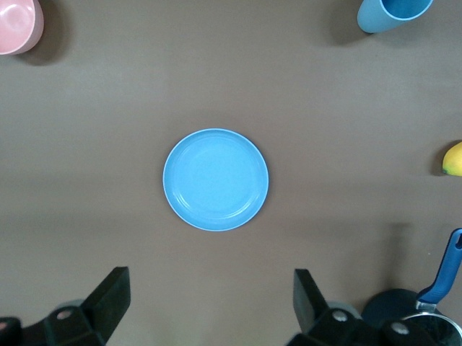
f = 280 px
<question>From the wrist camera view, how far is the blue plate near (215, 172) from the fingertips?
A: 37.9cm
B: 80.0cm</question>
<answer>A</answer>
